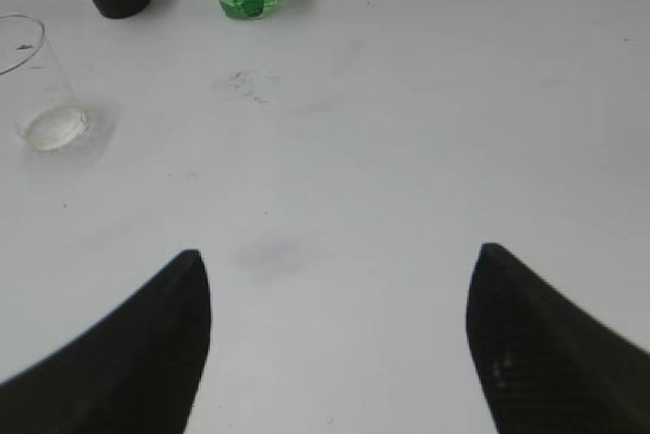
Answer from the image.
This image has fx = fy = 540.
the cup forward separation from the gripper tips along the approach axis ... 31.6 centimeters
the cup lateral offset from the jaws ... 23.0 centimeters to the left
